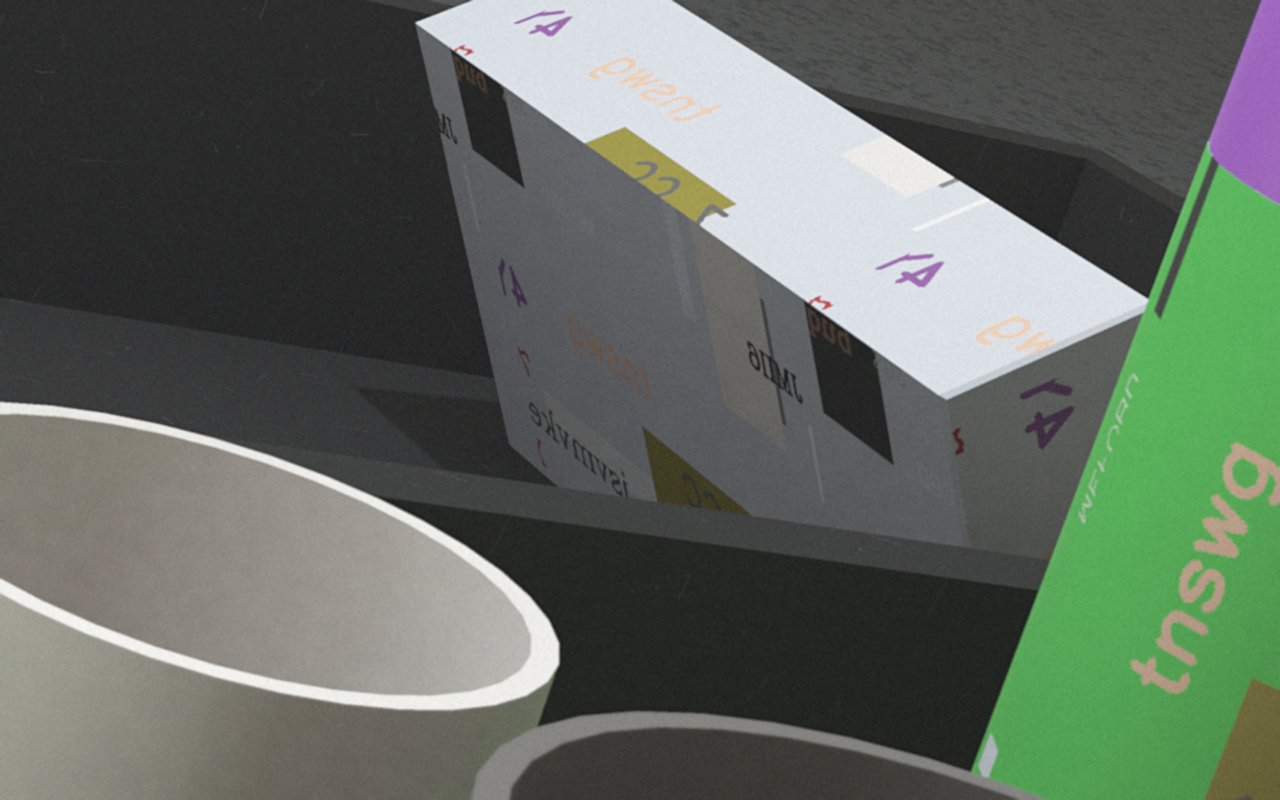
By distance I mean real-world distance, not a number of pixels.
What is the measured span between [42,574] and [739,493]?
258 millimetres

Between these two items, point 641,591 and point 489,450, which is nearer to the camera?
point 641,591

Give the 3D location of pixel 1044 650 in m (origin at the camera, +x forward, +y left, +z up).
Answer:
(0.459, -0.046, -0.028)

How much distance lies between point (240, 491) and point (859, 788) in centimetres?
10.9

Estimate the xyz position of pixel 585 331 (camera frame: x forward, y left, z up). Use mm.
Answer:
(735, 10, 12)

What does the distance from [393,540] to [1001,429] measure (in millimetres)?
183

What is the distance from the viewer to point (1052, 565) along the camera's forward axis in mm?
466

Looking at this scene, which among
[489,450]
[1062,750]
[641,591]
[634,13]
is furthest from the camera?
[489,450]

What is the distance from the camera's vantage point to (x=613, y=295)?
71.5 cm

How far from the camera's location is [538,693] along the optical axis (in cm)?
41.4

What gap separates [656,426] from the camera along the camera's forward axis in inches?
28.39

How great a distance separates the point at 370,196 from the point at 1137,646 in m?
0.390

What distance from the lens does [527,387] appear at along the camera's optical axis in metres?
0.776

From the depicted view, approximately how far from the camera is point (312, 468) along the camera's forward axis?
0.492m

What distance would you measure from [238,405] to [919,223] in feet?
0.546

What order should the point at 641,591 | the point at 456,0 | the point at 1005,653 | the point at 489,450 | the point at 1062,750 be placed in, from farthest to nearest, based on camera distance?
the point at 456,0 > the point at 489,450 > the point at 1005,653 > the point at 641,591 > the point at 1062,750

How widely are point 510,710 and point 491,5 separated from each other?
362 millimetres

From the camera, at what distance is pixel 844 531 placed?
1.782 ft

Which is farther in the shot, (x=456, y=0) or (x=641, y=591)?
(x=456, y=0)

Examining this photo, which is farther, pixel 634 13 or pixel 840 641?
pixel 634 13

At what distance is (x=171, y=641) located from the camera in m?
0.460

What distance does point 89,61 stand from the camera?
771 mm

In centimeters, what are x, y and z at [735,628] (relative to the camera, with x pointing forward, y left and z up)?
(52.4, -1.2, -2.9)
